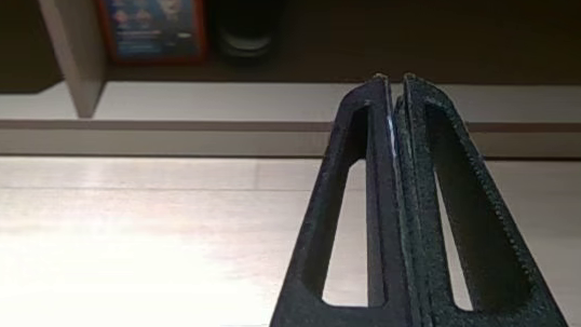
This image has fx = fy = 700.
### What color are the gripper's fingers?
Black

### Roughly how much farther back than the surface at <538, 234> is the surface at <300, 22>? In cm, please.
15.6 cm

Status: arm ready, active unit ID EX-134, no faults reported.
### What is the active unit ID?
EX-134

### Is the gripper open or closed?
Closed

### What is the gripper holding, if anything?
Nothing

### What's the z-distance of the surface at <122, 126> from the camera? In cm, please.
93.7 cm

